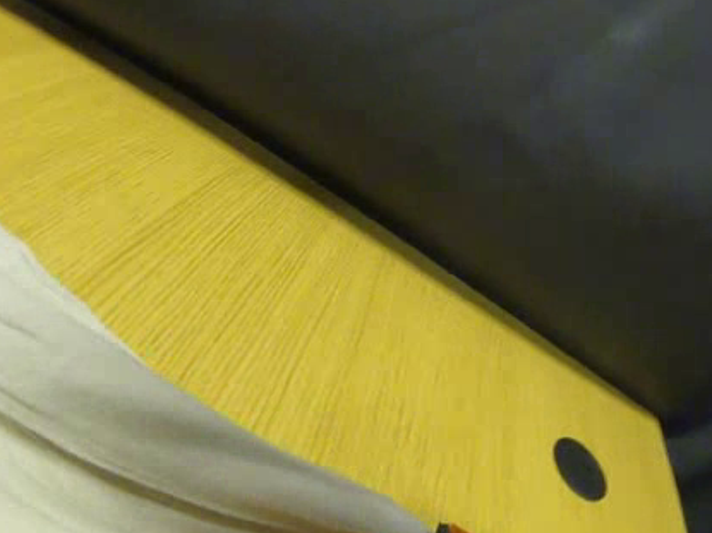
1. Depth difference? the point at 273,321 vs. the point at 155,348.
5.6 cm
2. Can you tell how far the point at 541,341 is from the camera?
43.9 cm
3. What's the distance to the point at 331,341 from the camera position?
29.0 cm
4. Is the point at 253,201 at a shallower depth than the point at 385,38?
no
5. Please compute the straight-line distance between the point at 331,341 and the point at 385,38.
19.8 cm
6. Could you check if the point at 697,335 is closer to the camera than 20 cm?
no
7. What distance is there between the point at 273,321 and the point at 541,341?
25.9 cm
